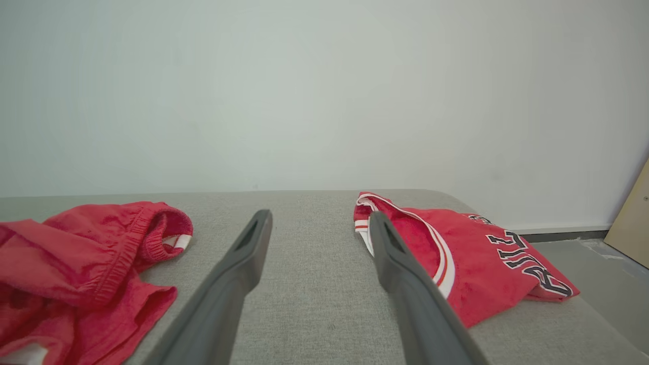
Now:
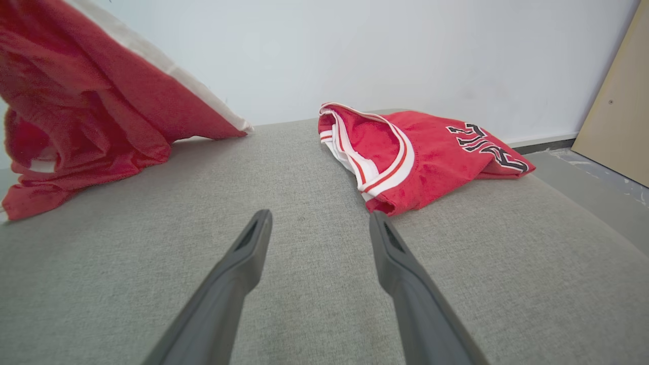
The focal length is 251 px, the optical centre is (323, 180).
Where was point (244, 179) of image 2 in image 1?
[275, 263]
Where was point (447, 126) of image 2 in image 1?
[487, 235]
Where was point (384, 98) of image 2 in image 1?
[412, 170]
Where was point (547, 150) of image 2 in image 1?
[578, 239]
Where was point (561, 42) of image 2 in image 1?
[594, 135]
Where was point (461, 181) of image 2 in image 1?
[504, 306]
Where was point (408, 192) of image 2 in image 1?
hidden
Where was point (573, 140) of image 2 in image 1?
[605, 231]
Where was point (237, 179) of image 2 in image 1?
[268, 262]
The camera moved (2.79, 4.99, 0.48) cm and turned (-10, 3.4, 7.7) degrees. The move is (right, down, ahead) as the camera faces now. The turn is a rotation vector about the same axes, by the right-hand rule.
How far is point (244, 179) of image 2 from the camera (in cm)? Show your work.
In image 1: (275, 263)
Lens distortion: small
Corrected for the turn = (275, 263) rotated by (10, -3.4, -7.7) degrees = (270, 224)
Disparity in y = 224 - 179 = 45 px
Pixels from centre = 224 - 180 = 44 px
Depth = (focal length × move down - pixels from centre × move ahead) / disparity = (251 × 4.99 - 44 × 0.48) / 45 = (1252.49 - 21.12) / 45 = 1231.37 / 45 = 27.4 cm
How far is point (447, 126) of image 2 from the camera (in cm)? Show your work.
In image 1: (487, 235)
Lens distortion: small
Corrected for the turn = (487, 235) rotated by (10, -3.4, -7.7) degrees = (467, 169)
Disparity in y = 169 - 126 = 43 px
Pixels from centre = 169 - 180 = -11 px
Depth = (focal length × move down - pixels from centre × move ahead) / disparity = (251 × 4.99 - (-11) × 0.48) / 43 = (1252.49 - (-5.28)) / 43 = 1257.77 / 43 = 29.3 cm
